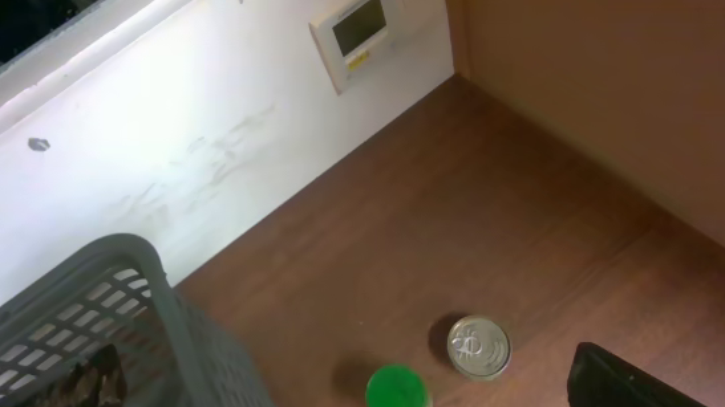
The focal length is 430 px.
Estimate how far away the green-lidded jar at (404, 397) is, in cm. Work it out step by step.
Physical size ≈ 7.0 cm
Endpoints: (367, 397), (430, 397)
Size in the image = 430 - 367 = 63 px
Distance from the camera = focal length · physical size / size in the image = 430 · 7.0 / 63 = 47.8 cm
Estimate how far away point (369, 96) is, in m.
0.709
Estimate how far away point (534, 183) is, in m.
0.645
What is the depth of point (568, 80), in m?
0.580
